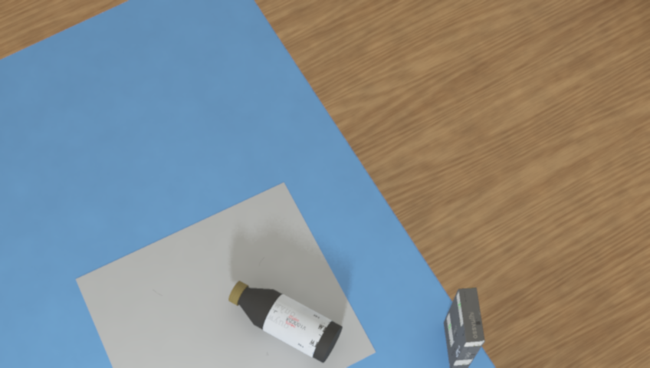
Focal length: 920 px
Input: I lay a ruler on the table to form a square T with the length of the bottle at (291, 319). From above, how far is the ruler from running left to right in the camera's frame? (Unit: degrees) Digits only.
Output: 61
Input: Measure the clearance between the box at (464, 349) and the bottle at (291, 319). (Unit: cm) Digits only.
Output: 13.3
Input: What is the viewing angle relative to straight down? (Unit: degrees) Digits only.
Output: 24
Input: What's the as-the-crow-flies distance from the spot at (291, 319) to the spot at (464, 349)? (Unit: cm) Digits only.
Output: 22.1
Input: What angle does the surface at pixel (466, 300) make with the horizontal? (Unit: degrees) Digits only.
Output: 0
